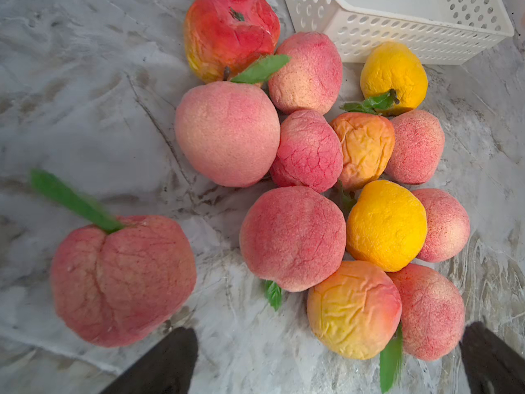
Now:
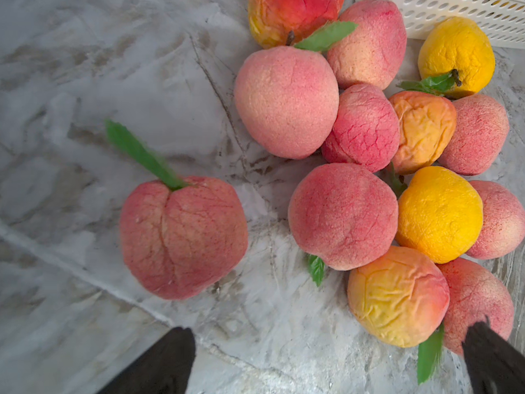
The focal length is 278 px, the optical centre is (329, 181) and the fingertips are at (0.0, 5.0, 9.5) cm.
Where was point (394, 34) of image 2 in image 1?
[329, 62]
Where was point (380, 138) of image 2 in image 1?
[322, 159]
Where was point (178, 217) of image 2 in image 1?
[114, 260]
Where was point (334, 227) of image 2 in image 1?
[282, 250]
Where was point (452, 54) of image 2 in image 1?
[388, 76]
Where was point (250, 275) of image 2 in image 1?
[205, 309]
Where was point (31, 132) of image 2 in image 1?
out of view
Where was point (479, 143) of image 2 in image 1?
[419, 155]
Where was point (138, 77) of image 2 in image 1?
[71, 120]
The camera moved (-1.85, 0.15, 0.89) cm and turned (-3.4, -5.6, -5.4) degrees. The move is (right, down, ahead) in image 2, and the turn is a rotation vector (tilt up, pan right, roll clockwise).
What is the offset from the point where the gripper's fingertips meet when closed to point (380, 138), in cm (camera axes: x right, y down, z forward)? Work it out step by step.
In image 1: (322, 159)
Lens distortion: small
Corrected for the turn = (322, 159) rotated by (3.4, 5.6, 5.4) degrees = (352, 143)
Disparity in x = 352 - 380 = -28 px
Pixels from centre = 352 - 329 = 23 px
Depth = (focal length * move right - pixels from centre * move ahead) / disparity = (278 * (-1.85) - 23 * 0.89) / (-28) = (-514.3 - 20.47) / (-28) = -534.77 / (-28) = 19.1 cm
Right of the camera ≈ 3.5 cm
Down from the camera ≈ -2.8 cm
Offset = (right, down, depth) - fingertips = (3.5, -2.8, 19.1) - (0.0, 5.0, 9.5) = (3.5, -7.8, 9.6) cm
Is that point where the fingertips would close? no
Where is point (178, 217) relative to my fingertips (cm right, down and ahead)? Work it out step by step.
In image 1: (114, 260)
Lens distortion: small
Corrected for the turn = (114, 260) rotated by (3.4, 5.6, 5.4) degrees = (152, 220)
Disparity in x = 152 - 178 = -26 px
Pixels from centre = 152 - 329 = -177 px
Depth = (focal length * move right - pixels from centre * move ahead) / disparity = (278 * (-1.85) - (-177) * 0.89) / (-26) = (-514.3 - (-157.53)) / (-26) = -356.77 / (-26) = 13.7 cm
Right of the camera ≈ -7.4 cm
Down from the camera ≈ 1.6 cm
Offset = (right, down, depth) - fingertips = (-7.4, 1.6, 13.7) - (0.0, 5.0, 9.5) = (-7.4, -3.4, 4.2) cm
Is that point where the fingertips would close? no
